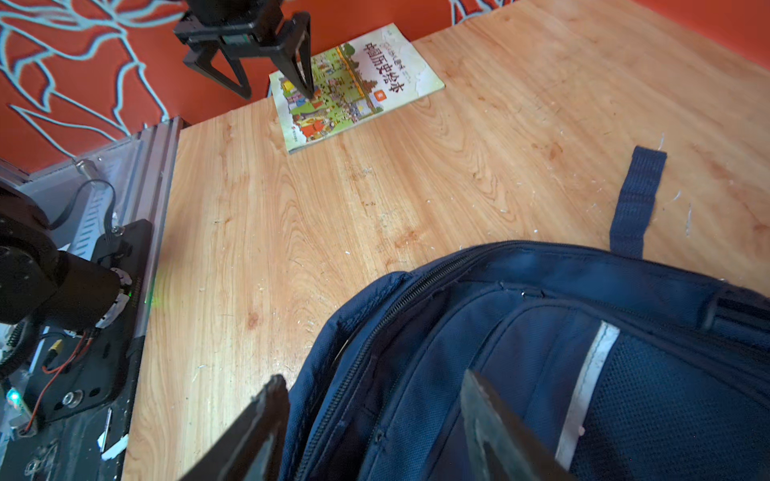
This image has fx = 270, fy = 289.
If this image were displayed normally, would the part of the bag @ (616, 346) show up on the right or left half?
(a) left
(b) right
(b)
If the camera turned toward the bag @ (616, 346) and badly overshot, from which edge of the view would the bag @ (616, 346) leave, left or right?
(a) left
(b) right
(a)
